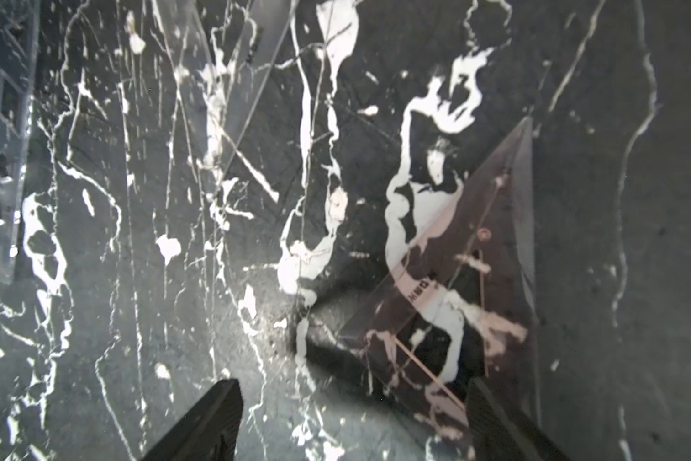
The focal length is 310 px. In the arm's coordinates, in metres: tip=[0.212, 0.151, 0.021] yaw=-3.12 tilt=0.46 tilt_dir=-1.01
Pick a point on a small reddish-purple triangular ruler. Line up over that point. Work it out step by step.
Small reddish-purple triangular ruler: pixel (466, 273)
Where the gripper would land: (379, 371)
Gap right in the image: about 0.028 m
Gap up in the image: about 0.035 m
Image right, in the arm's axes = (cos(yaw), sin(yaw)) = (cos(-3.12), sin(-3.12)) = (-1.000, -0.022)
Image up, in the arm's axes = (-sin(yaw), cos(yaw)) = (0.022, -1.000)
Move = gap right * image right + gap up * image up = 0.028 * (-1.000, -0.022) + 0.035 * (0.022, -1.000) = (-0.027, -0.036) m
Target = tip + move = (0.212, 0.151) + (-0.027, -0.036) = (0.185, 0.115) m
Length of the move = sqrt((-0.027)^2 + (-0.036)^2) = 0.045 m
Lined up before moving (within 0.02 m)? 0.045 >= 0.02, so no
